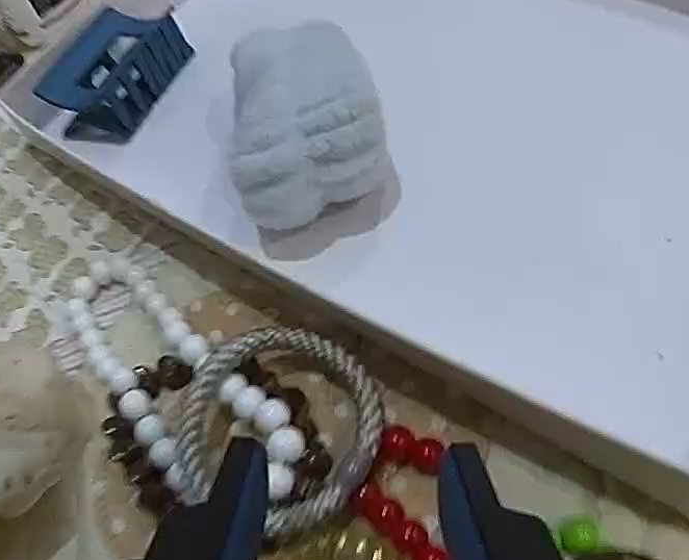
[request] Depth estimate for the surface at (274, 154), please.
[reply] About 18.4 centimetres.
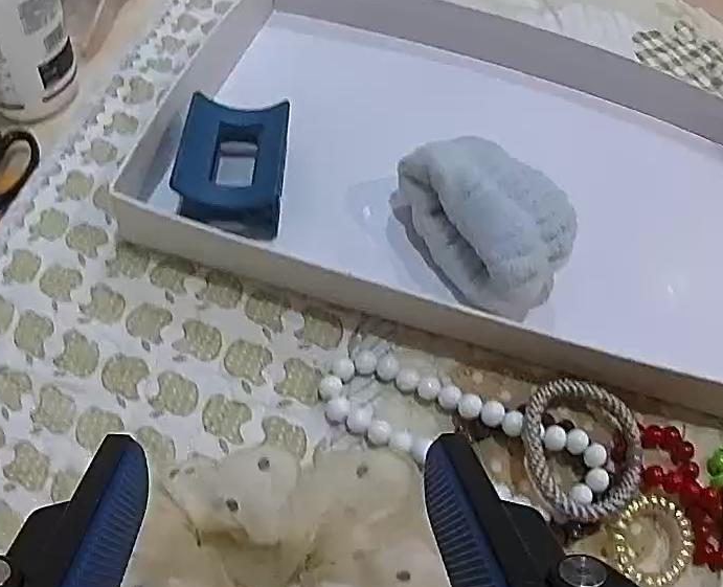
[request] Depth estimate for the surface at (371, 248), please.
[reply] About 29.2 centimetres.
